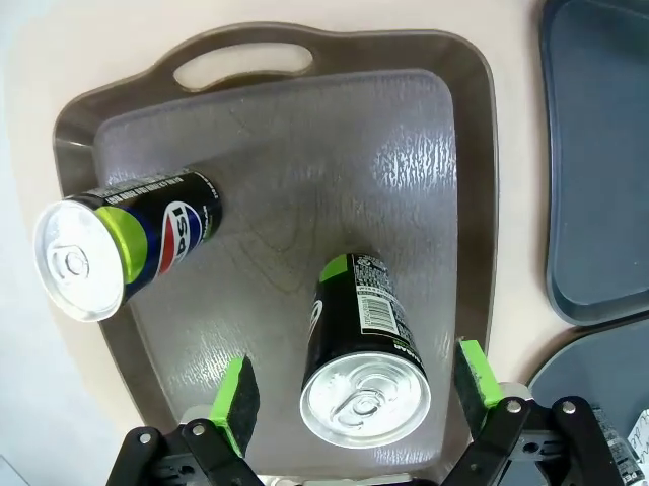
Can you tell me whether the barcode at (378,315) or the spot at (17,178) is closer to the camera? barcode at (378,315)
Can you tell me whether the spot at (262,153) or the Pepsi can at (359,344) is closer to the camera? Pepsi can at (359,344)
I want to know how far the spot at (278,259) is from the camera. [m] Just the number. 0.24
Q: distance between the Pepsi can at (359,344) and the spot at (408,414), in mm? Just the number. 39
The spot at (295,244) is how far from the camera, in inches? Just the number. 9
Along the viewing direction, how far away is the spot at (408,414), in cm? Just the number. 14
